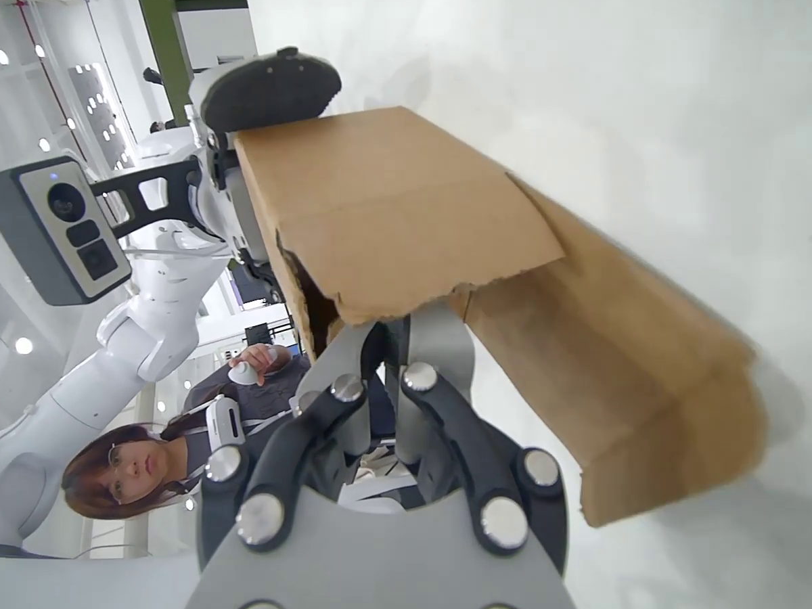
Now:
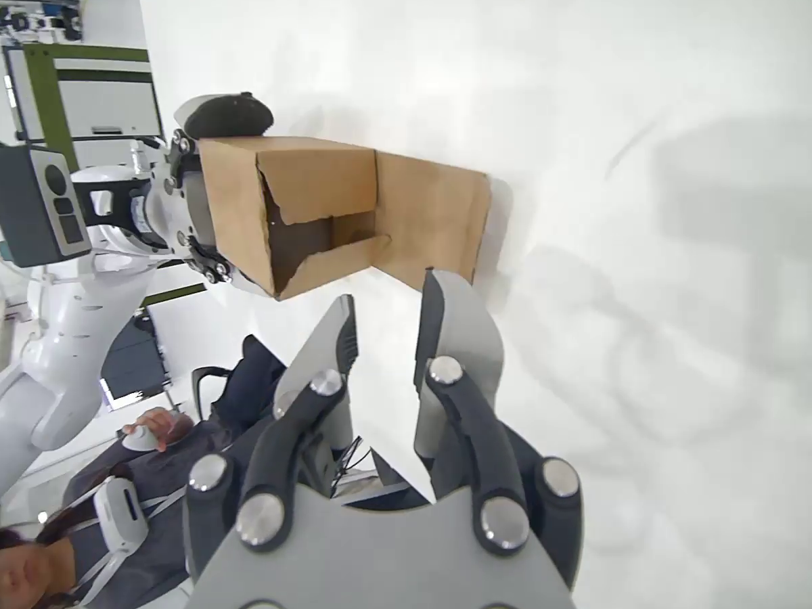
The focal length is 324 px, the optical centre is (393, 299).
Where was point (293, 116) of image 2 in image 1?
[390, 64]
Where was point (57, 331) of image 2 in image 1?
[149, 296]
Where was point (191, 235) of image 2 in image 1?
[243, 247]
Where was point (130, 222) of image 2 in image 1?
[190, 214]
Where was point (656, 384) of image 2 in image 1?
out of view
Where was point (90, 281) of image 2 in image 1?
[170, 260]
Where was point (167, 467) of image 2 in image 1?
[265, 395]
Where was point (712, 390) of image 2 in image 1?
out of view
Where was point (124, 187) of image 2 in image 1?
[180, 171]
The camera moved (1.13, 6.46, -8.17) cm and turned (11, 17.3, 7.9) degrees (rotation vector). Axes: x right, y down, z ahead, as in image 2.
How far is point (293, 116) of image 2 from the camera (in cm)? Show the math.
Same point in image 1: (390, 64)
Lens distortion: too large to triangulate
Estimated depth ~ 25.4 cm
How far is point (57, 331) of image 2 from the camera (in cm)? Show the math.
Same point in image 1: (149, 296)
Lens distortion: too large to triangulate
Estimated depth ~ 33.0 cm
